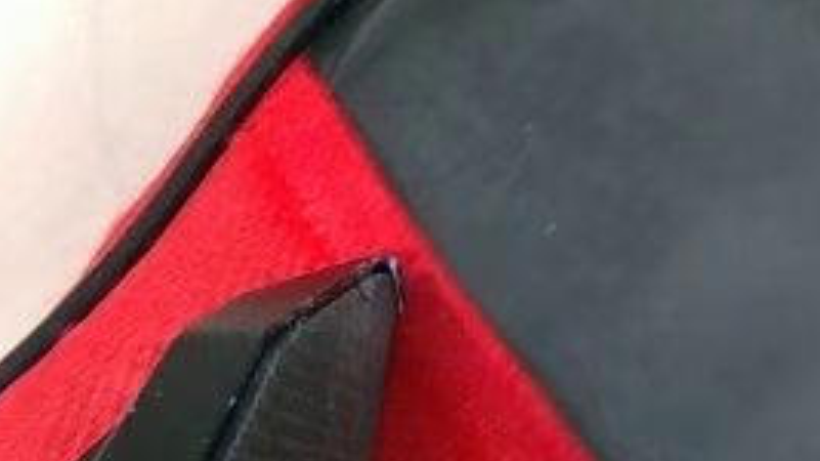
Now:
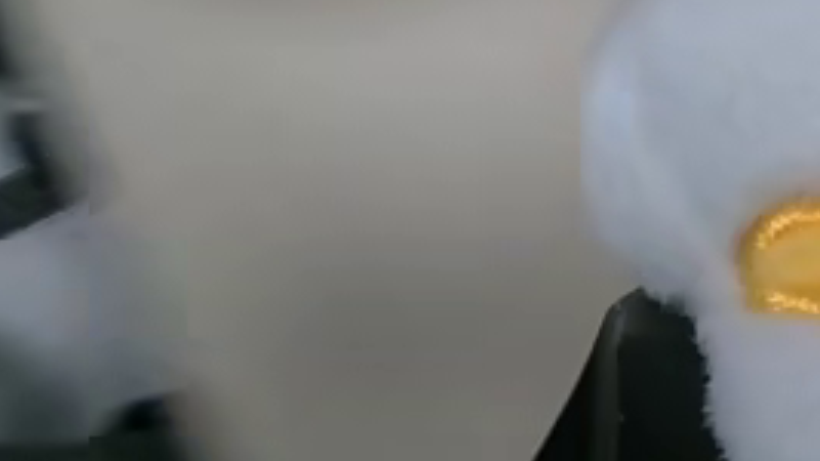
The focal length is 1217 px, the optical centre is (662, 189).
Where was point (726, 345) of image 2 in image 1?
moved
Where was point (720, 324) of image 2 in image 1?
moved
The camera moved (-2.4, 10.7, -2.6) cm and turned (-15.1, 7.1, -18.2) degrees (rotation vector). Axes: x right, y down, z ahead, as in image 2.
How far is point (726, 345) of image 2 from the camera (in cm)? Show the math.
Same point in image 1: it moved, so can't triangulate
Depth by eye ≈ 7.2 cm
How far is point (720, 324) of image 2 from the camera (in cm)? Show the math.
Same point in image 1: it moved, so can't triangulate
Depth by eye ≈ 7.4 cm
